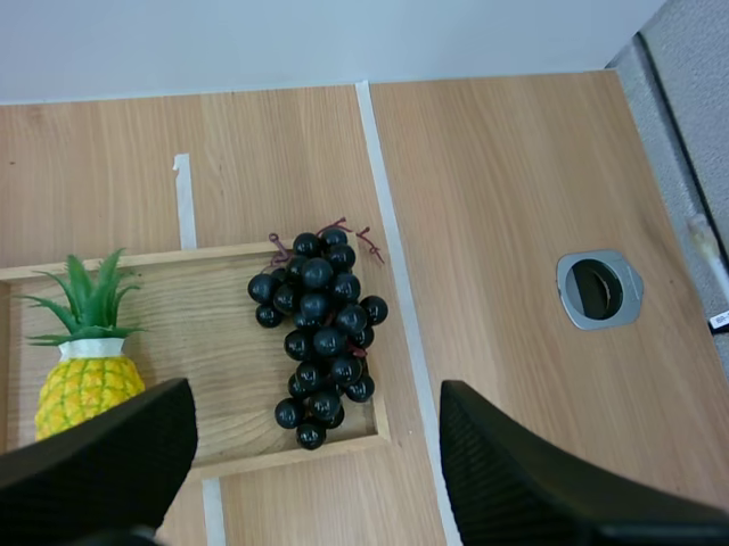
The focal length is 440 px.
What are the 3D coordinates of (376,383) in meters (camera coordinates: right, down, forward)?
(0.007, 0.078, 0.325)

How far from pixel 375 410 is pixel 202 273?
0.166 meters

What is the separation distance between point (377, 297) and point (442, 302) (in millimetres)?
83

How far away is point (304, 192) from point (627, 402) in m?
0.324

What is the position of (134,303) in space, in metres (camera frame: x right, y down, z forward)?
(-0.173, 0.019, 0.326)

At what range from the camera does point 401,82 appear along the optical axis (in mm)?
418

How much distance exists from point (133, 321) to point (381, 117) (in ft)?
0.886

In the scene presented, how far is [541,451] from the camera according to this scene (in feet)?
0.248

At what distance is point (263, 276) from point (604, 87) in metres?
0.397

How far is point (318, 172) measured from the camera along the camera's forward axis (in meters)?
0.382

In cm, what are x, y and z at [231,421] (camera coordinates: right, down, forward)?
(-9.7, 10.4, 31.6)

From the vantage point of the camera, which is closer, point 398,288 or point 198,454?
point 198,454

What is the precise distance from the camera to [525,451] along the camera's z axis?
75 millimetres

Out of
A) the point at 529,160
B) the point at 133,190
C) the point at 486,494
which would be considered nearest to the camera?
the point at 486,494

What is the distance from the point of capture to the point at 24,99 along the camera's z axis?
358 millimetres

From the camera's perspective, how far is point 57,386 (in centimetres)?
25.6

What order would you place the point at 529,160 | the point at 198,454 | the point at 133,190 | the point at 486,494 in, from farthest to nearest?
the point at 529,160
the point at 133,190
the point at 198,454
the point at 486,494

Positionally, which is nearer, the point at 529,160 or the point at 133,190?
the point at 133,190

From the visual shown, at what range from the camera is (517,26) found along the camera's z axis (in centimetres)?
37.7

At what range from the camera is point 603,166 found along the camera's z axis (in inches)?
16.75

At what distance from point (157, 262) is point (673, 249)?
0.452m

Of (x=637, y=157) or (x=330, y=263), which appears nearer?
(x=330, y=263)

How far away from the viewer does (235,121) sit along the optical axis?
382 millimetres
